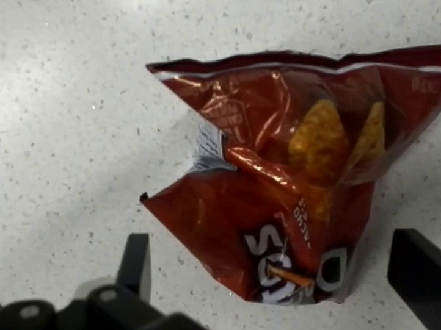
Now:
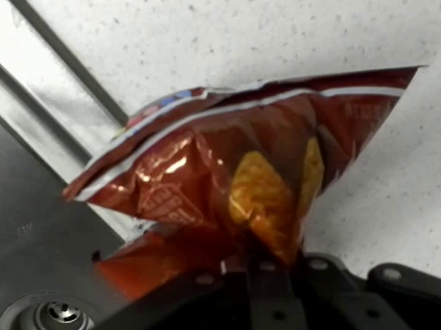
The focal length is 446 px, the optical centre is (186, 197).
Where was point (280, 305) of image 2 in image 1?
on the gripper
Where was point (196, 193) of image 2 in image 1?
moved
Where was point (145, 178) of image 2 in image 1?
moved
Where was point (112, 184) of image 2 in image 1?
moved
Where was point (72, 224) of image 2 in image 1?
out of view
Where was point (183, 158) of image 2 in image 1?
moved
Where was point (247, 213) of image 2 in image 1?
moved
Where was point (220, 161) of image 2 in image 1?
moved
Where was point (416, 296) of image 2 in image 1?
on the gripper
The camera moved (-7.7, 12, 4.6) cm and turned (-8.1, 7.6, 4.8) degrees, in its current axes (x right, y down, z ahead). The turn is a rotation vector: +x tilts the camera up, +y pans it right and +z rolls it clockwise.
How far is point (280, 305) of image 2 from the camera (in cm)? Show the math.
Same point in image 1: it moves with the camera, so can't triangulate
Depth by eye: about 10.0 cm
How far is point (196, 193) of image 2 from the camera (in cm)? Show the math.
Same point in image 1: it moved, so can't triangulate
Depth by eye: about 13.5 cm
